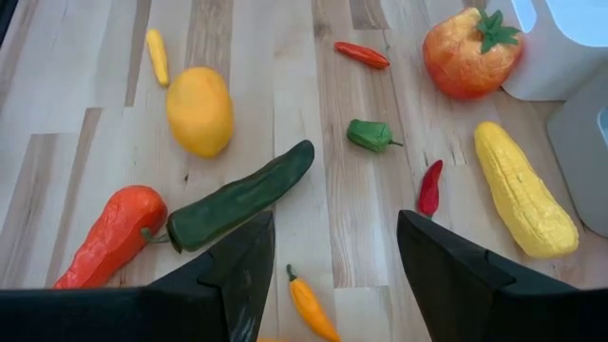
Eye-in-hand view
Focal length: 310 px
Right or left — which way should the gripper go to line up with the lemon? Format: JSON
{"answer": "left"}

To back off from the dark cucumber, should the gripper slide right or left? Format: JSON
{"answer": "right"}

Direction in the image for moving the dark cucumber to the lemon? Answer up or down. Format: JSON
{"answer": "up"}

